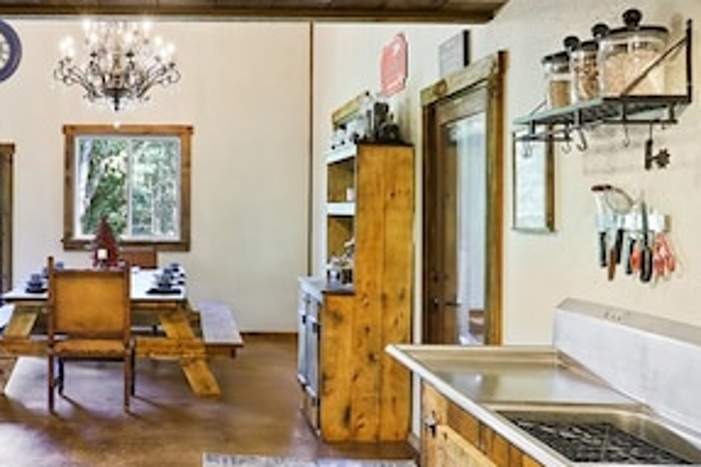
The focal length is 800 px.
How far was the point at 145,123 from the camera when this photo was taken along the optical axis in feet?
26.0

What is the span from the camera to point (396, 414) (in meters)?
4.78

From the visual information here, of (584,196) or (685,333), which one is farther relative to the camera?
(584,196)

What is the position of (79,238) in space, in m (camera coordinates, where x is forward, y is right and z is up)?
(7.77, -2.76, -0.05)

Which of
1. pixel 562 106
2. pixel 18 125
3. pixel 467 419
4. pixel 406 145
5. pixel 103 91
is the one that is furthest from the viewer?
pixel 18 125

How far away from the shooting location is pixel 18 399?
5223 mm

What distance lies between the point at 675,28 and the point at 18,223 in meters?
6.79

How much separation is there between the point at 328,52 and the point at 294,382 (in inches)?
128

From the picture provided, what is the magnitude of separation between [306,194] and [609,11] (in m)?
5.83

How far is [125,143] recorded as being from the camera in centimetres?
796

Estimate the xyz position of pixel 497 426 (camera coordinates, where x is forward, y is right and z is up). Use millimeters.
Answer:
(1870, 311, -428)

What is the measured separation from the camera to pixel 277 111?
27.0 ft

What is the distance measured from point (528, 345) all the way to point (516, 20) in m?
1.28

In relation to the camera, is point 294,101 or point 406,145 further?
point 294,101

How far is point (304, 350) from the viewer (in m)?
5.44

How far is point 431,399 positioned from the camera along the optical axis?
7.96ft

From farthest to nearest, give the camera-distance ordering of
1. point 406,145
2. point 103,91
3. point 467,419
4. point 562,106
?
point 103,91
point 406,145
point 562,106
point 467,419

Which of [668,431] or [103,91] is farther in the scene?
[103,91]

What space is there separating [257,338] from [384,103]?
3788 millimetres

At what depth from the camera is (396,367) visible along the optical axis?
15.6 ft

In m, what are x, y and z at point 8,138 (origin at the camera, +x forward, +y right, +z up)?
(7.59, -3.45, 0.97)

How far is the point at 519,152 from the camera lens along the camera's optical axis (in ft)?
11.0

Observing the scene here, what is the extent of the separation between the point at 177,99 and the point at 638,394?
6.43 metres
